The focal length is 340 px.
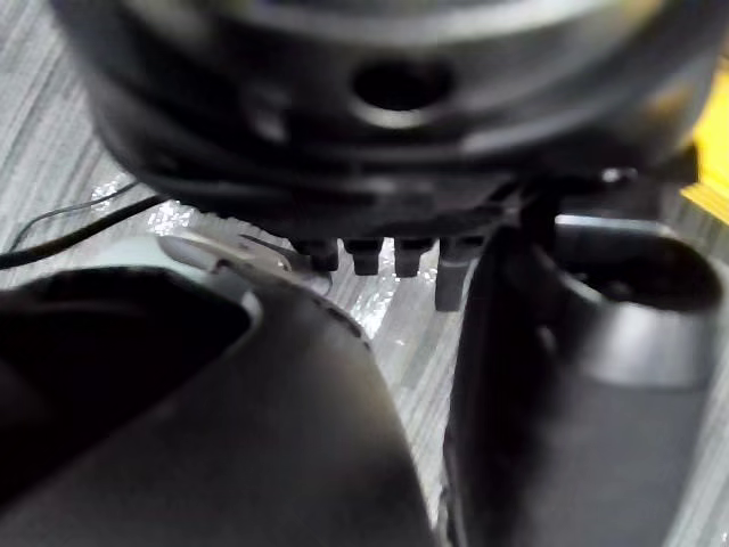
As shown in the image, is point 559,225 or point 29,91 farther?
point 29,91

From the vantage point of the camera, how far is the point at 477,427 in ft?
0.175

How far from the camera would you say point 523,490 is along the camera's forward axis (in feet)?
0.127

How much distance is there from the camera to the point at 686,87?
0.037m

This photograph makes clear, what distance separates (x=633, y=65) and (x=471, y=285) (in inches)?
1.28

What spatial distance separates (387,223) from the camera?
0.058 meters

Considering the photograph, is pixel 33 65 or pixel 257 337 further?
pixel 33 65

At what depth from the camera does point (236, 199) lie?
0.053 meters

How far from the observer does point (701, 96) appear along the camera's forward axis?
40mm

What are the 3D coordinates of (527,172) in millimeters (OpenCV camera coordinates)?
(19, -16, 44)

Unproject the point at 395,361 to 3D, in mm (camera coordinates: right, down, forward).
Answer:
(32, 137, 686)

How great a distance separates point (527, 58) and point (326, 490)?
51 mm

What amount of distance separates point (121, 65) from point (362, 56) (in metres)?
0.030

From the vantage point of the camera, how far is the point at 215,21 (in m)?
0.037

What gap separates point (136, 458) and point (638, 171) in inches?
2.48

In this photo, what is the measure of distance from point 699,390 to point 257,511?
4.7cm

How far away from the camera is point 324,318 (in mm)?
76

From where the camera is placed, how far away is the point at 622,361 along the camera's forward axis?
0.037m

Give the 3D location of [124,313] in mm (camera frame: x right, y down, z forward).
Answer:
(-31, 2, 42)

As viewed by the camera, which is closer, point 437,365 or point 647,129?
point 647,129
